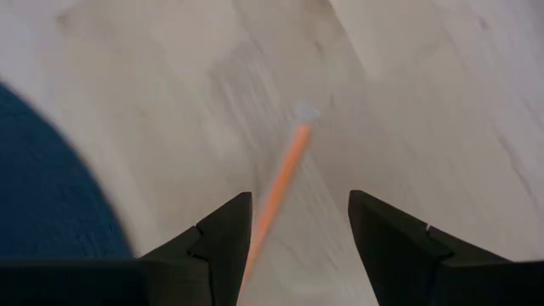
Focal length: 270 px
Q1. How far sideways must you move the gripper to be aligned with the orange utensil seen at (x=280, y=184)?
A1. 0.6 cm to the left

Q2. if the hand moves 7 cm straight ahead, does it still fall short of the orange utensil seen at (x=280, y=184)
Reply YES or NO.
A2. NO

